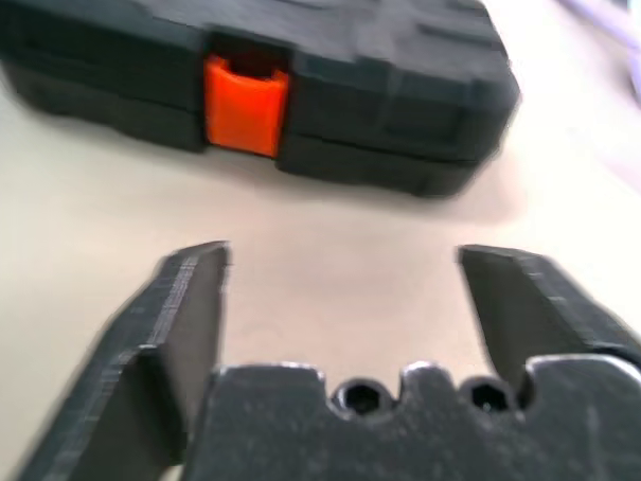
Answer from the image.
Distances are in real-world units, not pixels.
the point at [271, 351] distance from the point at [466, 16]: 201 millimeters
depth of the point at [421, 144]: 181 millimeters
measured depth of the point at [245, 208]: 183 millimeters
